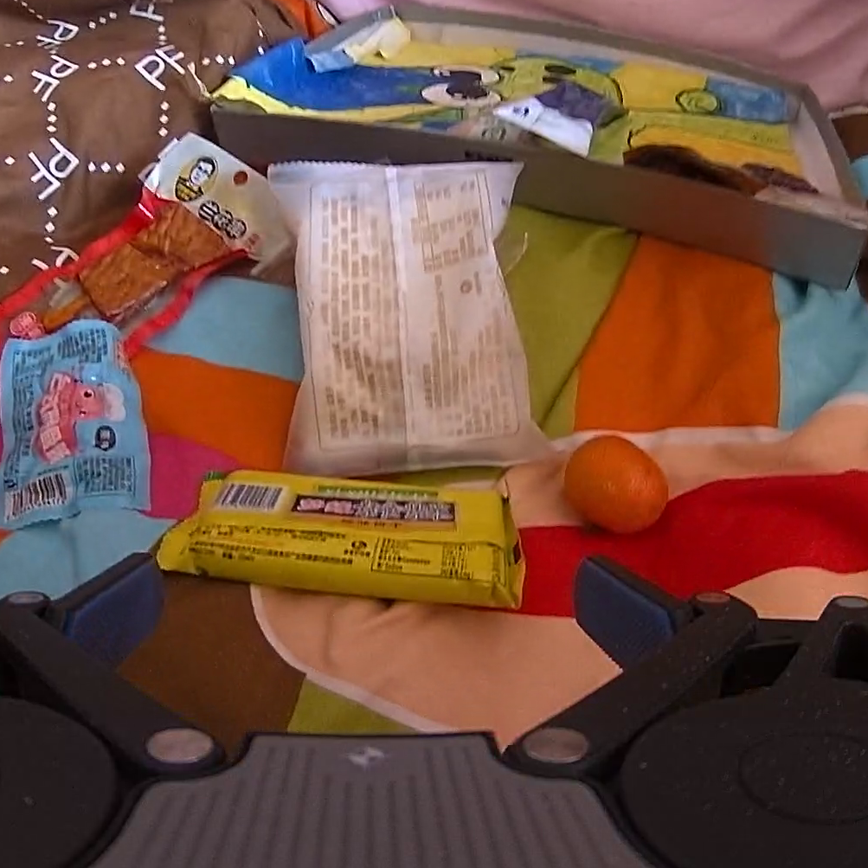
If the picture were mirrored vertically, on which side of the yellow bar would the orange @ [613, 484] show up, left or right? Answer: right
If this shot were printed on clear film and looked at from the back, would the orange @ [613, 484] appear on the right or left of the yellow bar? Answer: left
